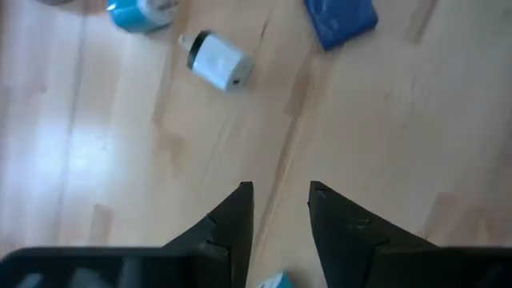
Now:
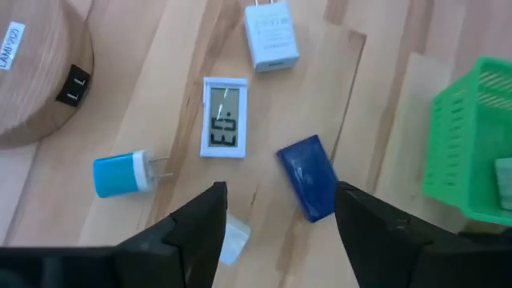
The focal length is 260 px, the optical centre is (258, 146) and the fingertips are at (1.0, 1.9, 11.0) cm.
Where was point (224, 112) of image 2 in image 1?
out of view
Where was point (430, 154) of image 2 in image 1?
out of view
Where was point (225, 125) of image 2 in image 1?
out of view
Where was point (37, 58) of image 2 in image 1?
out of view
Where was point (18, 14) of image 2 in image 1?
out of view
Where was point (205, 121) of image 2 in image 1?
out of view
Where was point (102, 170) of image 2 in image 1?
out of view
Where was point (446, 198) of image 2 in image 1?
out of view
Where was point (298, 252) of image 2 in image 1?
[312, 94]
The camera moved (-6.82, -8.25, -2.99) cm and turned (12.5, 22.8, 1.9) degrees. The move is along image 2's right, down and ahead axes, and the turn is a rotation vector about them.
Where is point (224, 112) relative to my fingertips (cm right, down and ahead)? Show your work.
Match in image 1: out of view, so can't triangulate
Depth ≈ 20.2 cm
Right of the camera = (x − centre x) × depth / focal length = (224 − 258) × 20.2 / 260 = -2.6 cm
Down from the camera = (y − centre y) × depth / focal length = (112 − 146) × 20.2 / 260 = -2.6 cm
From the fingertips = (right, down, depth) − fingertips = (-2.6, -2.6, 20.2) − (1.0, 1.9, 11.0) = (-3.6, -4.5, 9.2) cm
Would the fingertips close on that exact spot? no
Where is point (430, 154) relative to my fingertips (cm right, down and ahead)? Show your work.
Match in image 1: out of view, so can't triangulate
Depth ≈ 22.1 cm
Right of the camera ≈ 14.8 cm
Down from the camera ≈ 0.7 cm
From the fingertips = (right, down, depth) − fingertips = (14.8, 0.7, 22.1) − (1.0, 1.9, 11.0) = (13.8, -1.2, 11.1) cm
Would the fingertips close on that exact spot? no
